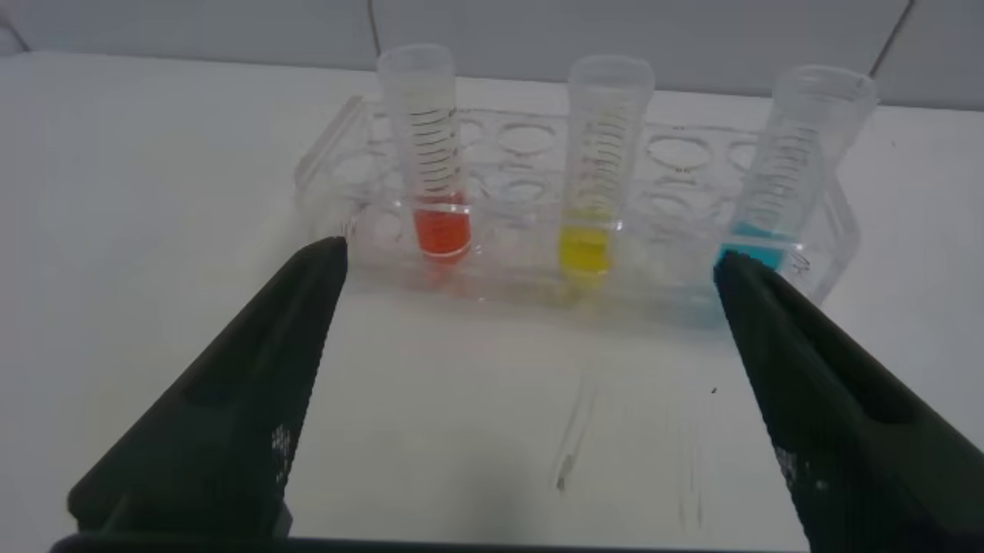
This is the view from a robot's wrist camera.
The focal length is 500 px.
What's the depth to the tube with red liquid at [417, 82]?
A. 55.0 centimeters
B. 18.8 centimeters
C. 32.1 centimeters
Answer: B
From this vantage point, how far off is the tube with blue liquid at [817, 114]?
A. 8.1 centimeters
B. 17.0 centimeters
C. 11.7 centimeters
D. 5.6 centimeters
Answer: B
